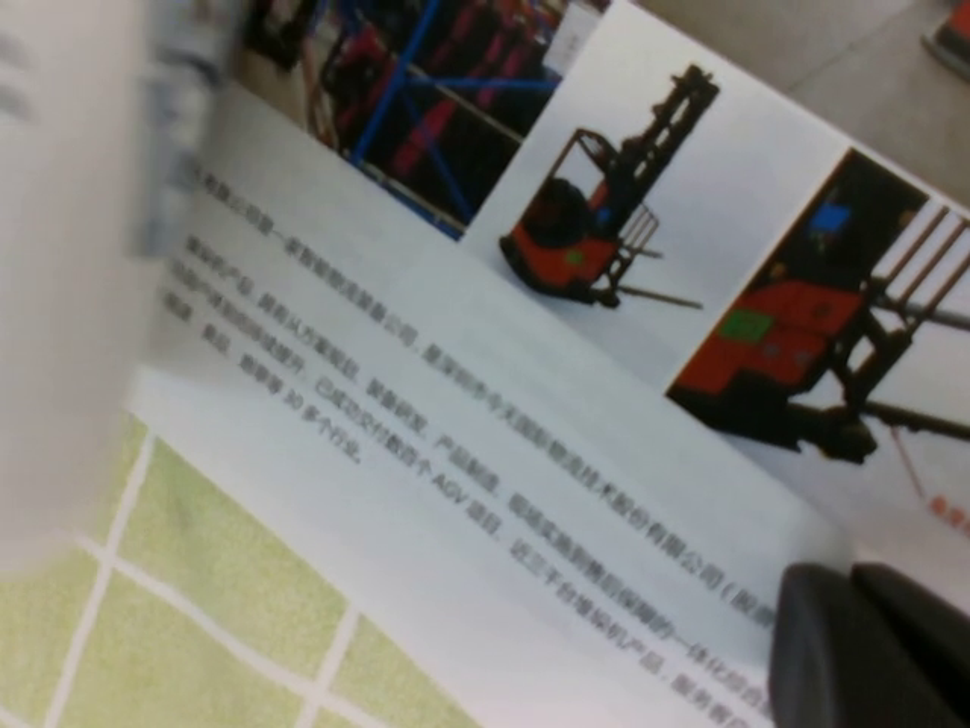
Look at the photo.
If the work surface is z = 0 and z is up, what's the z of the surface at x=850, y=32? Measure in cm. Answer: Approx. 0.0 cm.
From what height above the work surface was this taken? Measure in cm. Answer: Approx. 13.6 cm.
